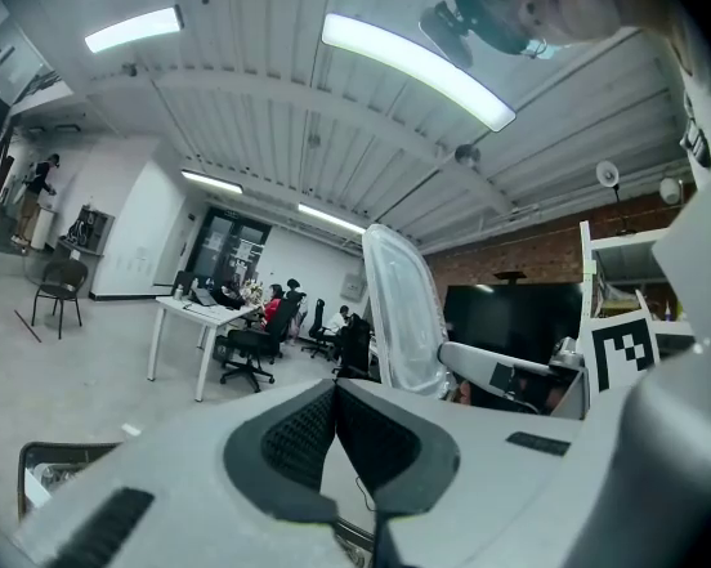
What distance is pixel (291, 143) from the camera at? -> Somewhere near 207.5 cm.
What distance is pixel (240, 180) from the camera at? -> Somewhere near 291.8 cm.
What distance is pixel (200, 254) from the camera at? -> Somewhere near 405.1 cm.
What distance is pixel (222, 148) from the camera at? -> Somewhere near 225.4 cm.
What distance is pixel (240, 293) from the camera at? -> Somewhere near 249.5 cm.
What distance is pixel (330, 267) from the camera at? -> Somewhere near 475.2 cm.
